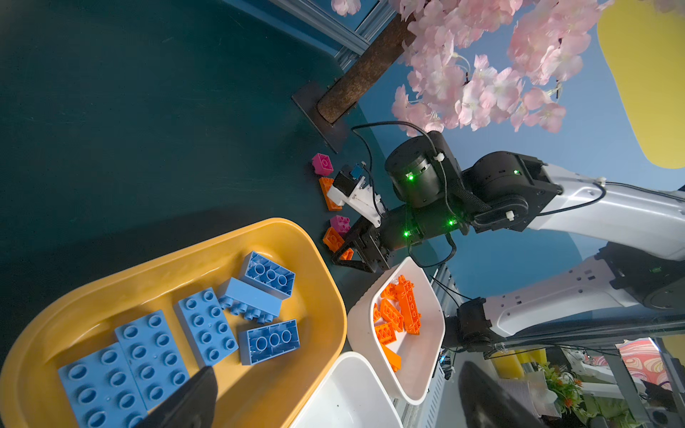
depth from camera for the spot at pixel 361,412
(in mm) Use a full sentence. The range from the camera to the spot at pixel 361,412 is 327 mm.
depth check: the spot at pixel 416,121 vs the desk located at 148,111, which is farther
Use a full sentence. Comparing the desk located at 148,111 and the spot at pixel 416,121, the more distant object is the spot at pixel 416,121.
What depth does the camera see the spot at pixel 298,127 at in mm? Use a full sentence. From the look of it, the spot at pixel 298,127 is 472 mm from the camera.
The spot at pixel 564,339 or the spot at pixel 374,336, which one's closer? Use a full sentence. Checking the spot at pixel 374,336 against the spot at pixel 564,339, the one with less depth is the spot at pixel 374,336.
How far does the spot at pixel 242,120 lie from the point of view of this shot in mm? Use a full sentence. The picture puts the spot at pixel 242,120 at a depth of 372 mm.
